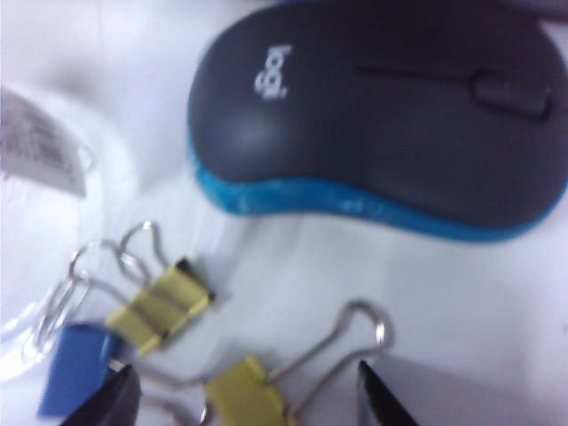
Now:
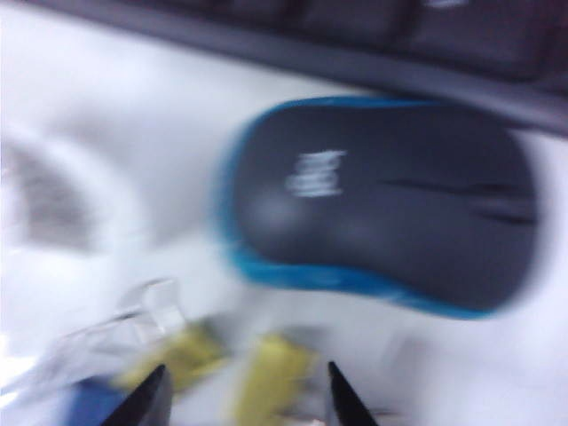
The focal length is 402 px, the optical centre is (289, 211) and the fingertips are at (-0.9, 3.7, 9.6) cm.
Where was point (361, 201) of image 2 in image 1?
[323, 98]
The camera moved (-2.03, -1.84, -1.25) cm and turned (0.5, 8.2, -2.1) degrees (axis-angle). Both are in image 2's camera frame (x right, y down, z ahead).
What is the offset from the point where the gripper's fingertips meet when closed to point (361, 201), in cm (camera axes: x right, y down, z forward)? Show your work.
Same point in image 1: (323, 98)
Lens distortion: small
Without the rotation = (323, 98) rotated by (-0.5, -8.2, 2.1) degrees = (269, 102)
Parallax in y = 102 − 201 = -99 px
Pixels from centre = 102 − 211 = -109 px
Depth = (focal length × move down − pixels from centre × move ahead) ÷ parallax = (402 × (-1.84) − (-109) × (-1.25)) ÷ (-99) = (-739.68 − 136.25) ÷ (-99) = -875.93 ÷ (-99) = 8.8 cm
Right of the camera = (x − centre x) × depth ÷ focal length = (361 − 289) × 8.8 ÷ 402 = 1.6 cm
Down from the camera = (y − centre y) × depth ÷ focal length = (201 − 211) × 8.8 ÷ 402 = -0.2 cm
From the fingertips = (right, down, depth) − fingertips = (1.6, -0.2, 8.8) − (-0.9, 3.7, 9.6) = (2.5, -3.9, -0.8) cm
Between the fingers? no
